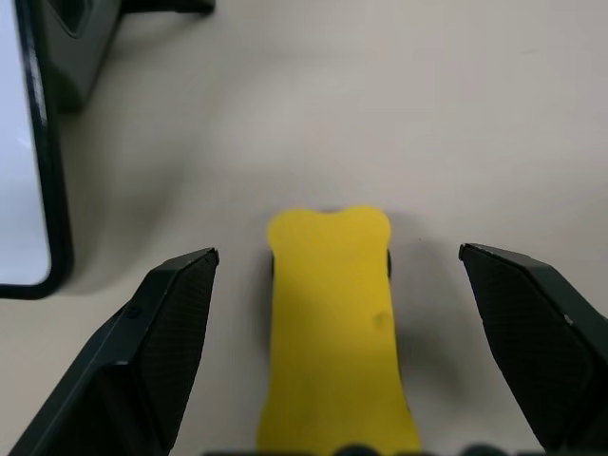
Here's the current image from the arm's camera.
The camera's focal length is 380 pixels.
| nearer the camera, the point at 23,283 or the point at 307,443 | point at 307,443 |
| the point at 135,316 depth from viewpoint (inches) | 2.6 |
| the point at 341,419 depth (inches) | 3.3 |
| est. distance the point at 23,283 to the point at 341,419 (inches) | 3.7 |
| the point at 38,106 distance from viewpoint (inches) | 3.6 |
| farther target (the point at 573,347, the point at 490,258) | point at 490,258 |
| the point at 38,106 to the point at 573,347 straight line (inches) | 4.9 |
